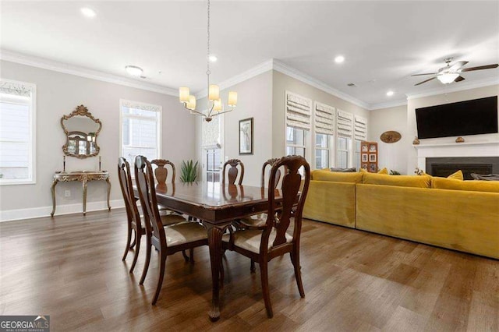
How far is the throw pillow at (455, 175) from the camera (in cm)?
294.9
